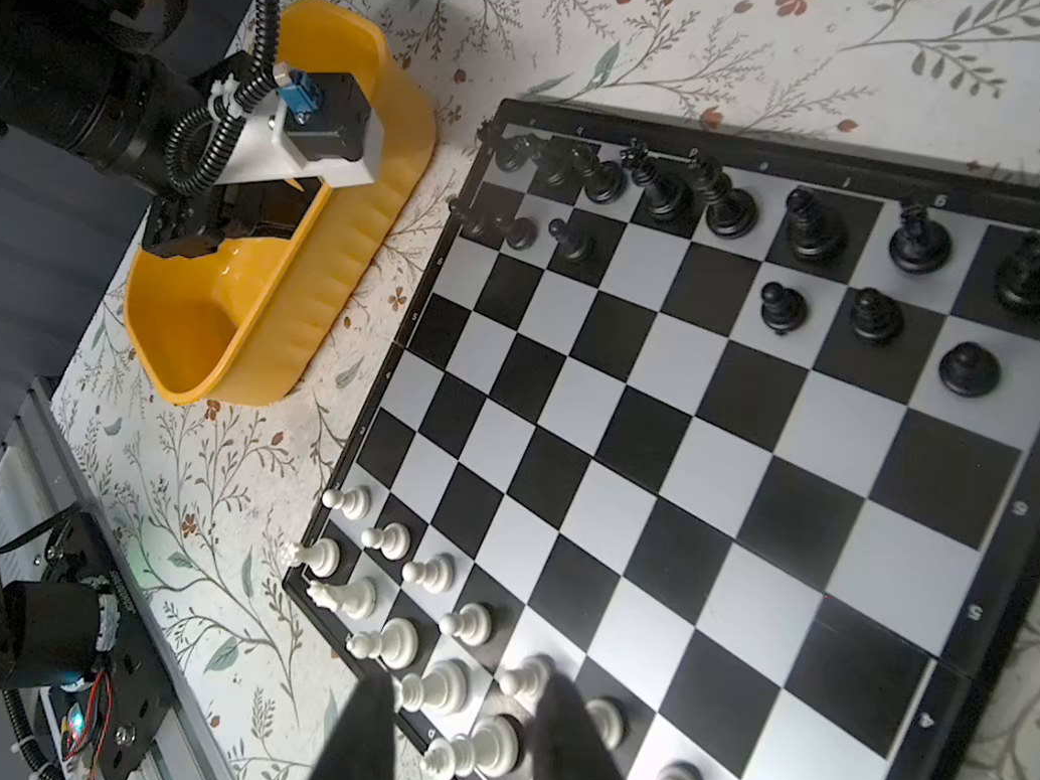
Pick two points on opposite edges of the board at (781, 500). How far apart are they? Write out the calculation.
True size ≈ 27.6 cm
Endpoints: (398, 332), (1024, 607)
Apparent size = √((1024 - 398)² + (607 - 332)²) = 684 px
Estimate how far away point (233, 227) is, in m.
0.354
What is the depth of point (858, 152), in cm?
27.3
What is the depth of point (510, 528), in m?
0.299
